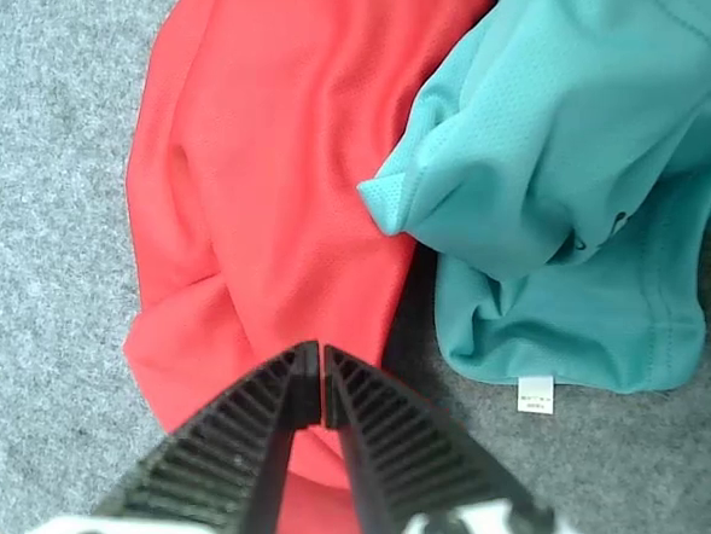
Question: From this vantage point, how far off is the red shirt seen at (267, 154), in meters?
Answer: 0.203 m

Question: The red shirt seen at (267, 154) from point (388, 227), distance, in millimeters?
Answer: 65 mm

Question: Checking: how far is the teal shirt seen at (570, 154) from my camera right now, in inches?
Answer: 5.4 in

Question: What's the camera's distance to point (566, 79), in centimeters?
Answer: 12.5 cm

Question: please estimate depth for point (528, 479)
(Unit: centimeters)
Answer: 24.3 cm

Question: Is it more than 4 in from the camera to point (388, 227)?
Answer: Yes

